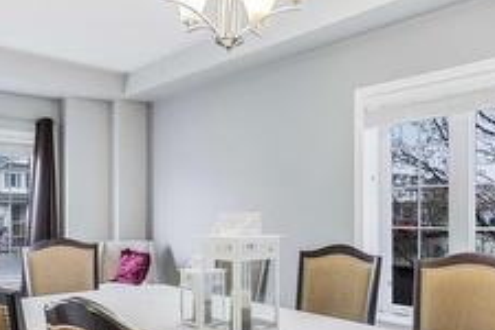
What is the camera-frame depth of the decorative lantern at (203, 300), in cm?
193.0
